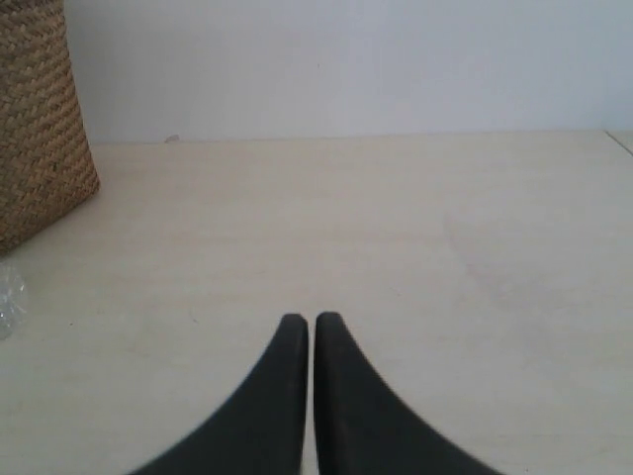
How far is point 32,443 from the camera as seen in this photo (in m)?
0.302

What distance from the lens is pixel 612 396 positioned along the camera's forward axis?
316mm

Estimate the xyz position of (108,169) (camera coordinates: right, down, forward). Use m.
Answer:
(-0.268, -0.062, 0.640)

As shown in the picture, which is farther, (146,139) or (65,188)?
(146,139)

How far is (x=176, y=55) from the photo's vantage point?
0.639 m

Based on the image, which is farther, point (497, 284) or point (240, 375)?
point (497, 284)

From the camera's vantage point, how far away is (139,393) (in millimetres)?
332

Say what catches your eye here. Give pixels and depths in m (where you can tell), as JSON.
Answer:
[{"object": "bottle", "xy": [8, 298]}, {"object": "basket", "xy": [40, 130], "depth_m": 0.469}]

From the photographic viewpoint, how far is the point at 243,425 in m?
0.070

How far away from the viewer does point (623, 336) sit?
360 mm

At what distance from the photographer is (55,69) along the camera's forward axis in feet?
1.578

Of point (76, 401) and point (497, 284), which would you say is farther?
point (497, 284)

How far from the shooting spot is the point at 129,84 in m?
0.661

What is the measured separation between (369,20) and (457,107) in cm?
17.3

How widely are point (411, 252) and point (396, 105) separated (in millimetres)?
289

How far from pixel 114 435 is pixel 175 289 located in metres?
0.140

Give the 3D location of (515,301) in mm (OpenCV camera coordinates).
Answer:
(163, 68, 397)

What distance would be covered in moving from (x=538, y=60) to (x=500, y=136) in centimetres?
10.6
